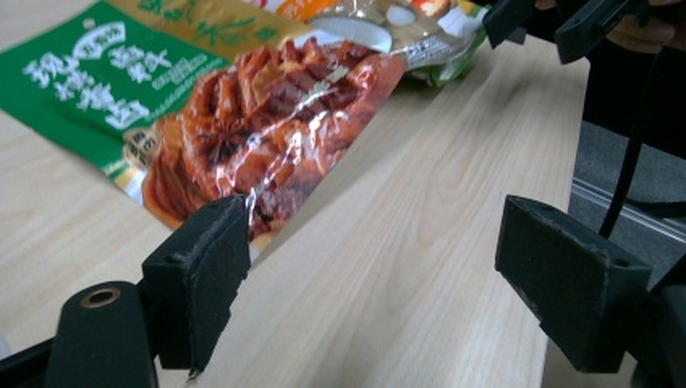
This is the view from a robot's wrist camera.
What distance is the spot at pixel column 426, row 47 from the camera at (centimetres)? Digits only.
24.7
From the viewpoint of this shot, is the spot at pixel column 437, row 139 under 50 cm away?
yes
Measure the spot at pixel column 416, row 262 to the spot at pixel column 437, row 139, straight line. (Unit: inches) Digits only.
4.2
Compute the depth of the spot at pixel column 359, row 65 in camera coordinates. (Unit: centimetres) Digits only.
22.3
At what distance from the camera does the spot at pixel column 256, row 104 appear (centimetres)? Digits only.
20.3
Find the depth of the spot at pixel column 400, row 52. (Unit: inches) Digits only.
9.4
